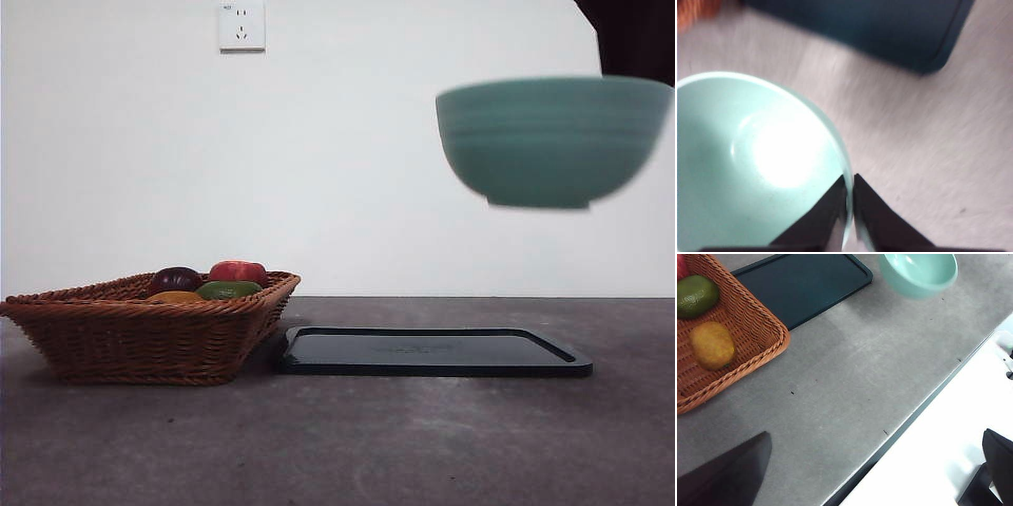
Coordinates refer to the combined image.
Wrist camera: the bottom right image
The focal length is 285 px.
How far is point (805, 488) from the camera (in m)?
0.38
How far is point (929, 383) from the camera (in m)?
0.51
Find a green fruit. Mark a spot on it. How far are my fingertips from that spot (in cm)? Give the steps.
Where the fingertips would meet: pixel (880, 438), depth ≈ 12.3 cm
Green fruit: pixel (694, 295), depth ≈ 42.6 cm
Ahead = object depth - fingertip depth = 42.6 - 12.3 = 30.3 cm
Right of the fingertips ≈ -27.4 cm
Down from the fingertips ≈ -13.9 cm
Distance = √(ahead² + right² + down²) = √(30.3² + (-27.4)² + (-13.9)²) = 43.2 cm
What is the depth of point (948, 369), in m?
0.54
